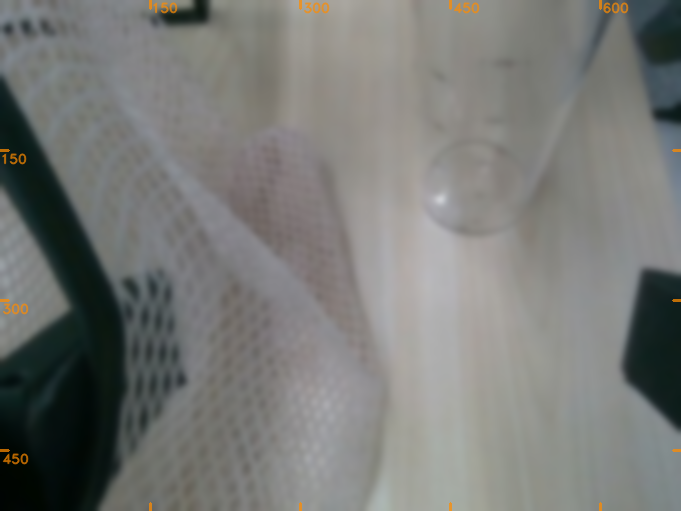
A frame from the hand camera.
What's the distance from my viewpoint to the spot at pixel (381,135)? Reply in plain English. The camera is 261 millimetres from the spot at pixel (381,135).
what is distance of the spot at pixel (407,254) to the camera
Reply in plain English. 233 millimetres.
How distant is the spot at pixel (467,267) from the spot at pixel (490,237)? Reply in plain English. Around 20 millimetres.
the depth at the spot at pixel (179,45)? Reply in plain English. The depth is 309 millimetres.
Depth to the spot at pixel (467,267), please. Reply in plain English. Around 226 millimetres.
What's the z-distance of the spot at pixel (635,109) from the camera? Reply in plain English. Roughly 243 millimetres.
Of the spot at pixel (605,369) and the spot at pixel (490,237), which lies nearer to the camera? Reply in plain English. The nearer one is the spot at pixel (605,369).
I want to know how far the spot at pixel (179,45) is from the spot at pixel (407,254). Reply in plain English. Roughly 212 millimetres in a straight line.
